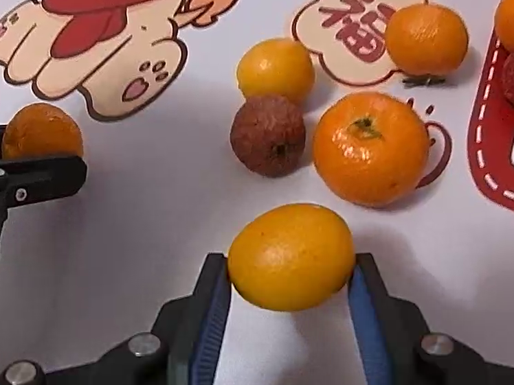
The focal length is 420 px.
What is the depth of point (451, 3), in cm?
22.5
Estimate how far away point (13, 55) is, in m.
0.25
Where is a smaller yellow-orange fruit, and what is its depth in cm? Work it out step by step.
Pixel: (291, 257)
Edge pixels: (229, 272), (353, 244)
Size in the image = √((353 − 229)² + (272 − 244)²) = 127 px
Physical size ≈ 3.4 cm
Depth = focal length × physical size / size in the image = 420 × 3.4 / 127 = 11.2 cm
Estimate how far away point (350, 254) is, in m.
0.11
